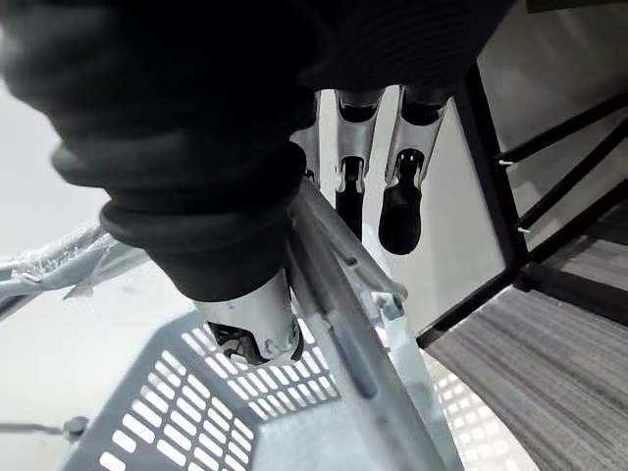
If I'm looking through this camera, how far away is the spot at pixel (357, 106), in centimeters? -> 13.1
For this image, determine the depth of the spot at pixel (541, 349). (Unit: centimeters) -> 65.1
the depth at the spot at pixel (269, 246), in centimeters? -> 7.5
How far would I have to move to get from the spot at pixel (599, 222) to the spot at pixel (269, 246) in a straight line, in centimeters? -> 112.8
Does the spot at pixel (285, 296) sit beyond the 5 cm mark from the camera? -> Yes
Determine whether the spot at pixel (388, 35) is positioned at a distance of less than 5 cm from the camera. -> No
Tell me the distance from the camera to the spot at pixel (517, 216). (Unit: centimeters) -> 74.8
